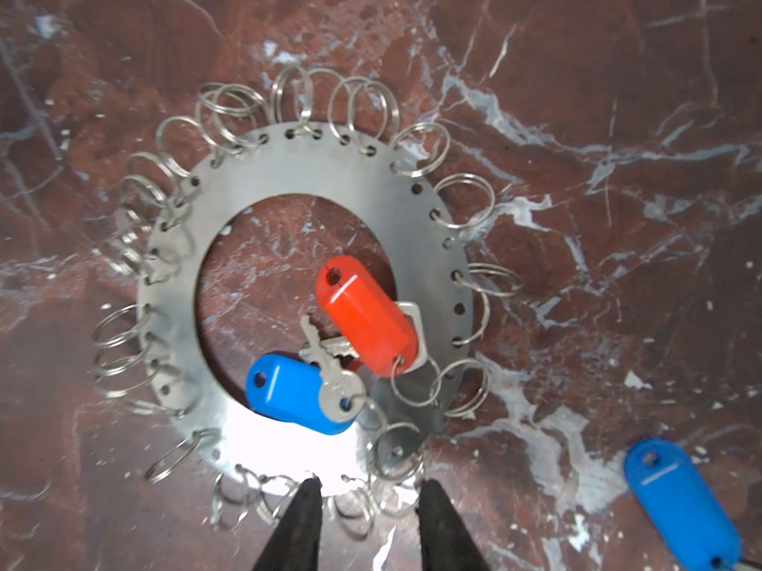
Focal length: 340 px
Input: Would it be wrong to deny that the blue key at (676, 496) is to the left of the orange-red key at (369, 319), from the camera's perspective?
Output: no
Input: A graduated filter darkens the photo progressively toward its bottom edge. Which of the orange-red key at (369, 319) or the blue key at (676, 496) gets darkened more?
Output: the blue key
Input: Cutting a strip off one side of this photo to lose the blue key at (676, 496) but keep the orange-red key at (369, 319), which side should I cut, left or right?
Output: right
